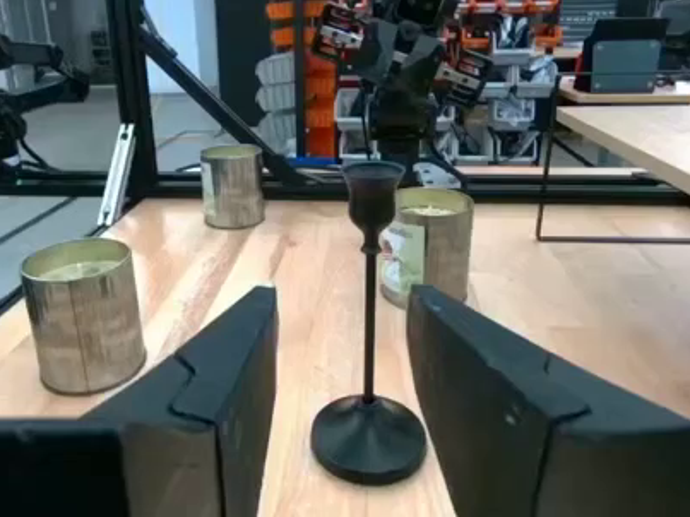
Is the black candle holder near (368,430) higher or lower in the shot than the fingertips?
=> lower
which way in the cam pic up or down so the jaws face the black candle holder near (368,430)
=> down
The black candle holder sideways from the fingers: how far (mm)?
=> right 37 millimeters
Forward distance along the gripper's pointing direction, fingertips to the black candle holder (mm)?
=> 159 millimeters
